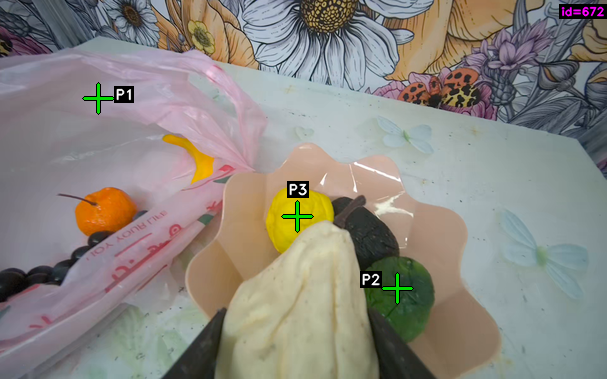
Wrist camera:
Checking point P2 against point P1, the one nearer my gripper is point P2.
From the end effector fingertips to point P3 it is 11 centimetres.
